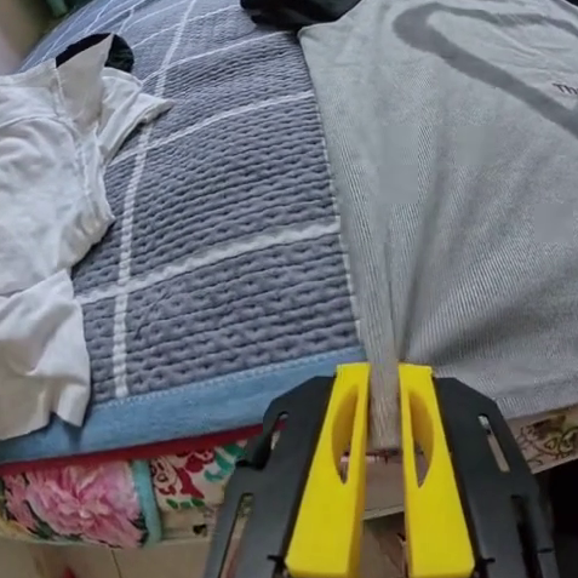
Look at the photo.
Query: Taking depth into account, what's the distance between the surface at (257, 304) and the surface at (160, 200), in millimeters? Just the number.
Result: 174
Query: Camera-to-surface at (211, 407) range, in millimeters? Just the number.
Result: 250
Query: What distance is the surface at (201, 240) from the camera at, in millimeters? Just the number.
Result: 320
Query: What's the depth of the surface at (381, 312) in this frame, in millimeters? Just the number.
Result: 235
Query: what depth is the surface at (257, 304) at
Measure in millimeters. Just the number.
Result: 276
